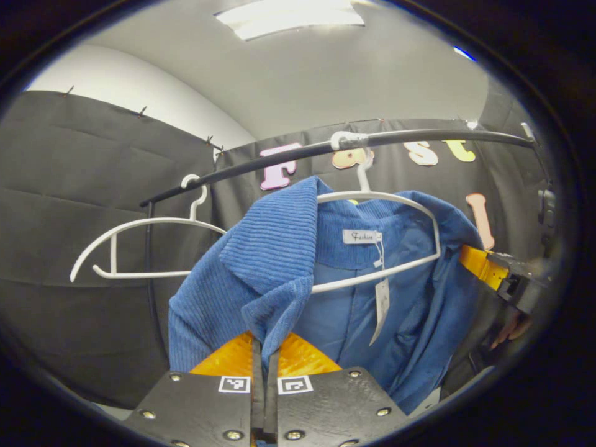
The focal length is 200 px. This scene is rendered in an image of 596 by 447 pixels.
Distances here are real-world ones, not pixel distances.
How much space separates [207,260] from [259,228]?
0.166 ft

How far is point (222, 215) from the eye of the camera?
1.115 metres

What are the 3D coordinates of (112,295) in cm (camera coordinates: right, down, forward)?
(-79.5, 37.1, 52.9)

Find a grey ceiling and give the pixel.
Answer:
(322, 75)

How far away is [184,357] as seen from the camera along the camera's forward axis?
0.326 ft

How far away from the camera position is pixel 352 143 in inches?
9.11

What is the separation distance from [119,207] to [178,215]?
1.166 ft

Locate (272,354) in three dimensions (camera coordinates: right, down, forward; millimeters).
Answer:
(-10, 85, 90)

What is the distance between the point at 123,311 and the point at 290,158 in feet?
3.253

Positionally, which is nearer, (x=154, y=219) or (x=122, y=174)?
(x=154, y=219)

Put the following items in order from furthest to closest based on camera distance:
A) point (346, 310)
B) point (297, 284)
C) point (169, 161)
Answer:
point (169, 161) > point (346, 310) > point (297, 284)

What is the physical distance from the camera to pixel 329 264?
205mm

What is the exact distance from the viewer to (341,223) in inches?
8.41

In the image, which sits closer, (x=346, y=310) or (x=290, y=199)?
(x=290, y=199)

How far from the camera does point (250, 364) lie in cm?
7.8

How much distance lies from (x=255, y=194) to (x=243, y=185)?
0.361 feet

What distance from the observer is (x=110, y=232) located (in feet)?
0.542

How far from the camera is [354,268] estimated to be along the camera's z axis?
0.689ft
